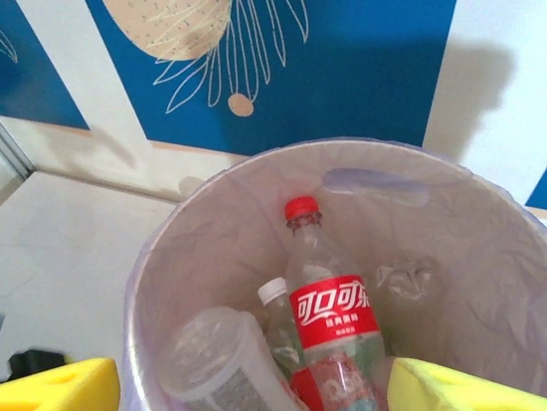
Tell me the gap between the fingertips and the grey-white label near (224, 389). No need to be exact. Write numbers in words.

Fifteen centimetres.

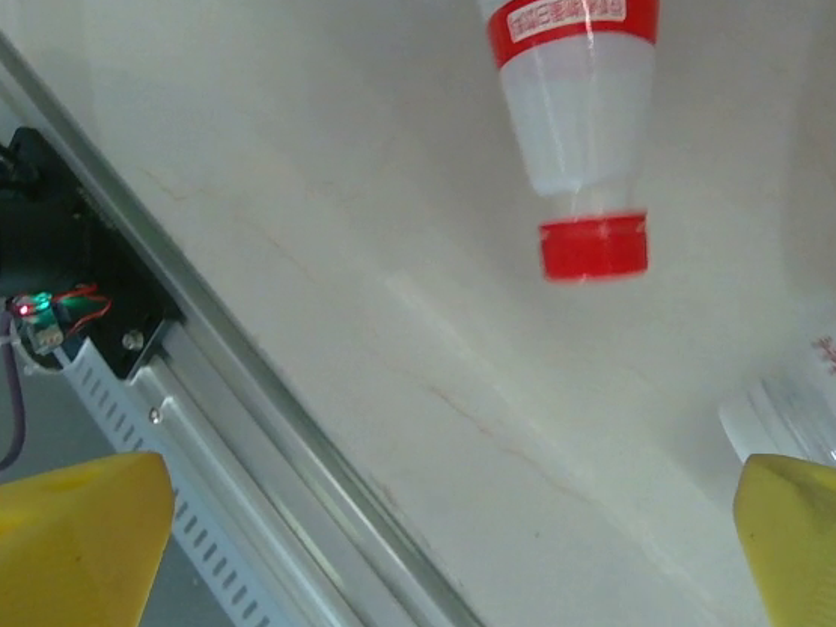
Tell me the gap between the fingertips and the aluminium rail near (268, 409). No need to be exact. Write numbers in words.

Twenty-seven centimetres.

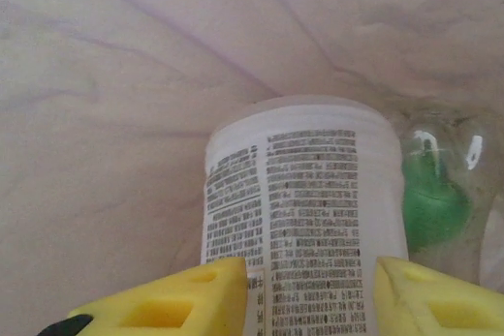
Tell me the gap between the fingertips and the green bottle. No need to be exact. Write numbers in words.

Nine centimetres.

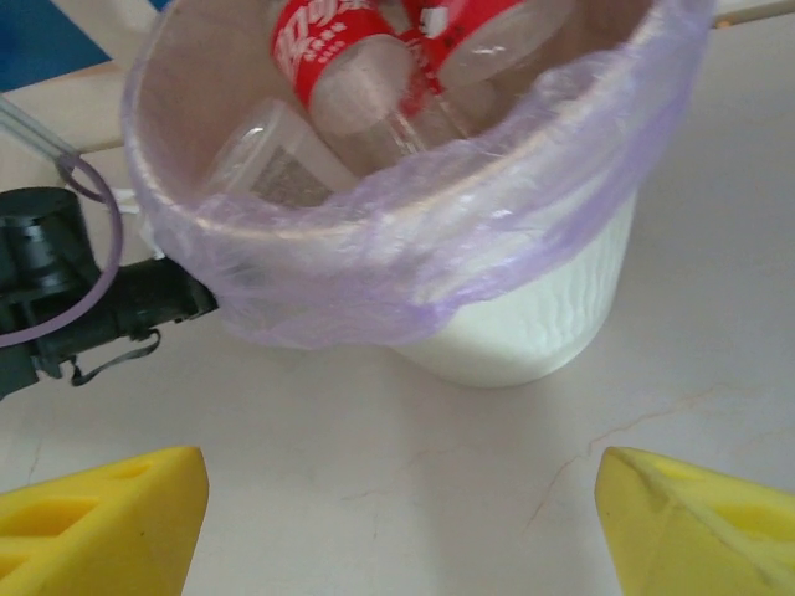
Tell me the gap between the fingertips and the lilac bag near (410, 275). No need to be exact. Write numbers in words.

Seven centimetres.

